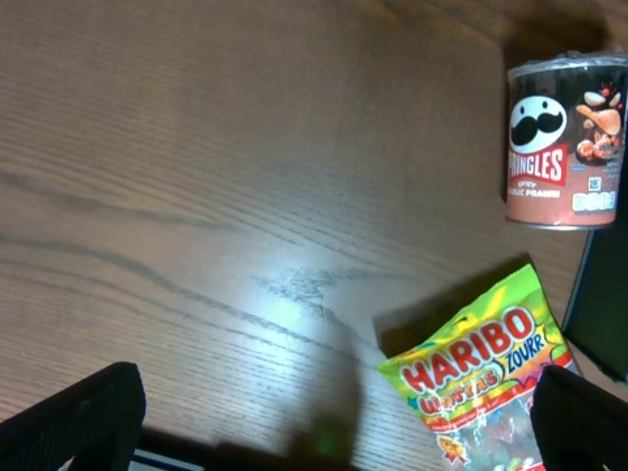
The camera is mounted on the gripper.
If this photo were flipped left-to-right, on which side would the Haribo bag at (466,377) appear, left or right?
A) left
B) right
A)

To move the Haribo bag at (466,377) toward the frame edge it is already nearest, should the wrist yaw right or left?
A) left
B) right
A)

